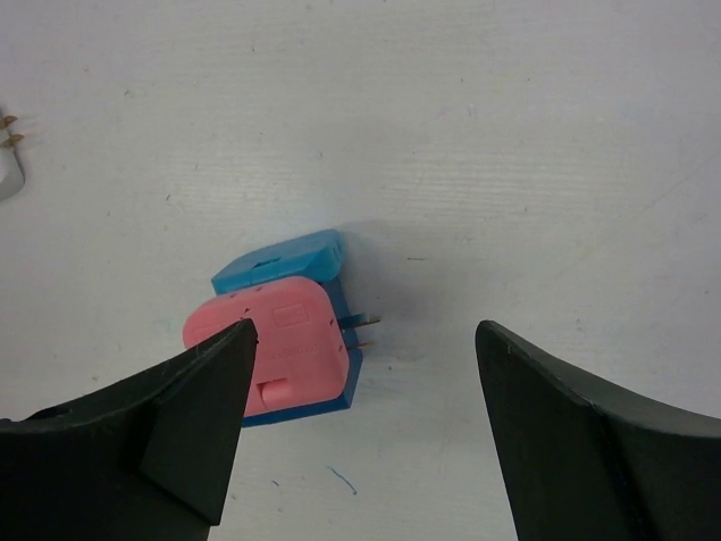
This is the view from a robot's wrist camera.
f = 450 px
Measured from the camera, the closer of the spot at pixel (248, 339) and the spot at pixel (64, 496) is the spot at pixel (64, 496).
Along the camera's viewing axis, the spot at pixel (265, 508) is 0.286 m out.
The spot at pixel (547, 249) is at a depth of 0.243 m.
